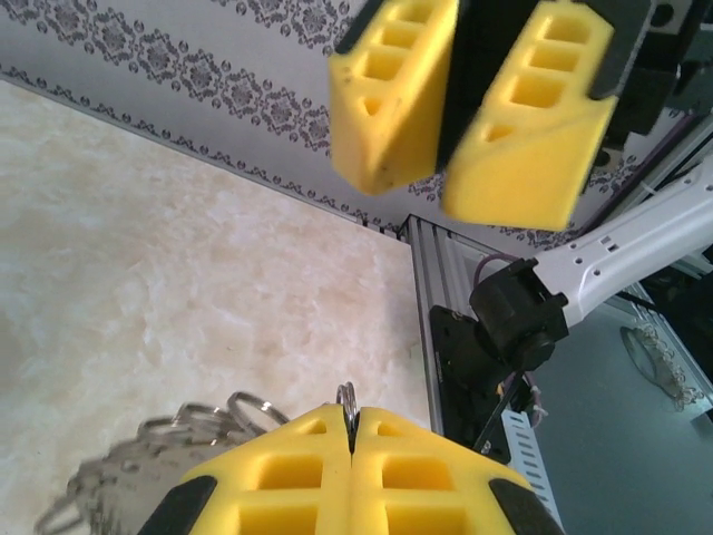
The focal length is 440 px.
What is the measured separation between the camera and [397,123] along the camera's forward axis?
10.8 centimetres

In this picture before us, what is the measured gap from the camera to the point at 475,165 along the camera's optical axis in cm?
9.0

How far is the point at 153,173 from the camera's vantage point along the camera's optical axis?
0.528 metres

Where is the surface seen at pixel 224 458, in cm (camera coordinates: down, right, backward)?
(3.0, -2.0, -7.0)

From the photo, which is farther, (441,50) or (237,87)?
(237,87)

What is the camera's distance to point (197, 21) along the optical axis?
0.568m

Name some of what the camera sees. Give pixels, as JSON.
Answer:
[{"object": "keyring", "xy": [349, 397]}]

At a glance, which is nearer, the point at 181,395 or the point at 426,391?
the point at 181,395

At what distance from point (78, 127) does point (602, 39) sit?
0.593 metres

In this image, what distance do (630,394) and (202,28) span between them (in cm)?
78.2

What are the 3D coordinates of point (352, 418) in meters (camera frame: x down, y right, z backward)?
(0.028, 0.001, -0.085)

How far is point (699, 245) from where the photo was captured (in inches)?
14.53

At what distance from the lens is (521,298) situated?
1.325 feet

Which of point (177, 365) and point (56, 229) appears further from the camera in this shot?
point (56, 229)

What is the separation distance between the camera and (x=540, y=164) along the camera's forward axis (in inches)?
3.71

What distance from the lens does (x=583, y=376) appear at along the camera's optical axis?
0.610m

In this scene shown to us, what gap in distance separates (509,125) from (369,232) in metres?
0.549

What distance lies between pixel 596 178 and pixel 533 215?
662mm
